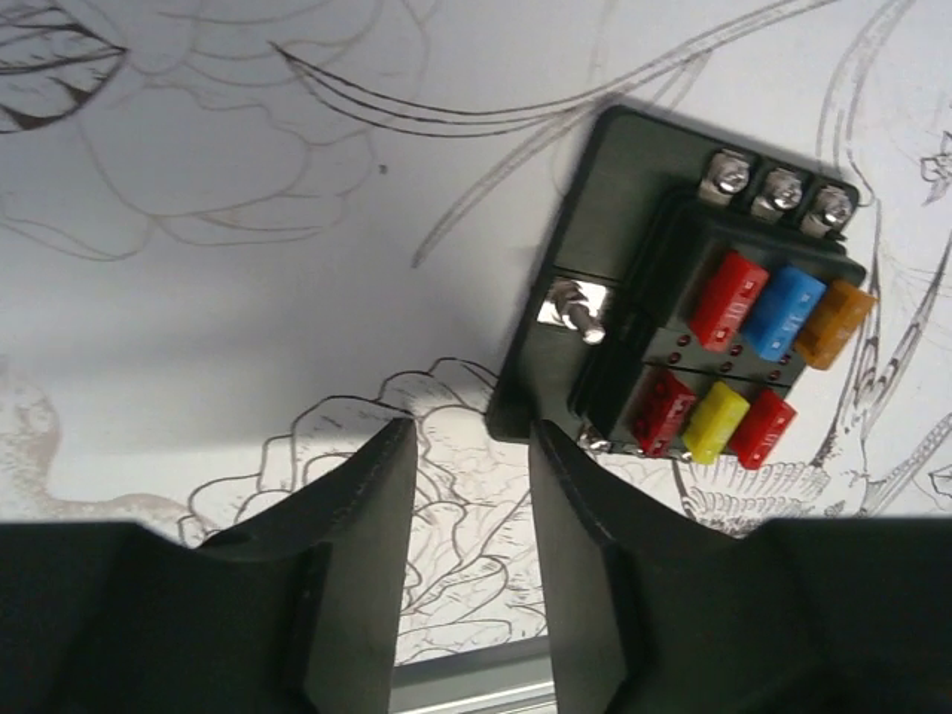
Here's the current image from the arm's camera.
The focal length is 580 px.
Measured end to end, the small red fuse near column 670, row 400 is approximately 0.7 inches.
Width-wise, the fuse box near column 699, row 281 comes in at 2.7 inches.
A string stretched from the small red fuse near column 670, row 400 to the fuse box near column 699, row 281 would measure 1.1 inches.
